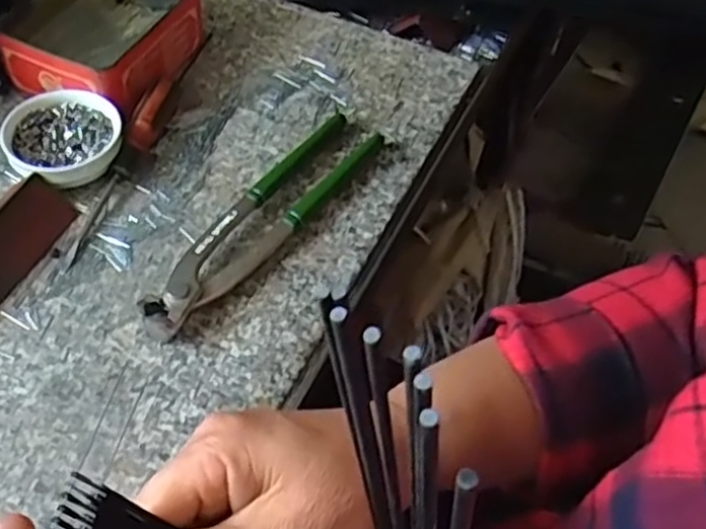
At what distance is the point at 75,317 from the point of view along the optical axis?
38.7 centimetres

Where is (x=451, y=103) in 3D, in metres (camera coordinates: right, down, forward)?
(0.068, -0.114, 0.526)

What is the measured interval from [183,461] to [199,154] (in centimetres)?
25.2

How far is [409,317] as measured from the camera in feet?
3.158

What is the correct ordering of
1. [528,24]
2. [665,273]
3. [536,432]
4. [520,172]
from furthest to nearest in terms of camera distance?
[520,172]
[528,24]
[665,273]
[536,432]

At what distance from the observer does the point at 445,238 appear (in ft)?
3.071

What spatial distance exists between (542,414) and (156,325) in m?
0.190

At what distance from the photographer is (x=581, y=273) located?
4.644ft

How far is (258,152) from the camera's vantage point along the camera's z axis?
477mm

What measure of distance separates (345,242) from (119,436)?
17.0 centimetres

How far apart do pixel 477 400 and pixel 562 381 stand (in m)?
0.043

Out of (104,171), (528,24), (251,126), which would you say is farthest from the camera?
(528,24)

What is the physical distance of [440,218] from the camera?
3.110ft

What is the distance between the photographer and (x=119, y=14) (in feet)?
1.844

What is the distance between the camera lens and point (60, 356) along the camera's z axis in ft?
1.221

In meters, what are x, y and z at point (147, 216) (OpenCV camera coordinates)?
(-0.125, -0.029, 0.434)

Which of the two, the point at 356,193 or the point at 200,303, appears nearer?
the point at 200,303

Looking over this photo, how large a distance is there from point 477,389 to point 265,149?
0.230 m

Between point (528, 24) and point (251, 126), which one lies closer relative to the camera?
point (251, 126)

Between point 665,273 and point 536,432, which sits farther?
point 665,273

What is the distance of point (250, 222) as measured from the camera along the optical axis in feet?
1.442

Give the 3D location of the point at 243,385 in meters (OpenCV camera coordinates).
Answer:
(-0.056, 0.062, 0.374)

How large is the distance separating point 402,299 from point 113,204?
1.825 ft
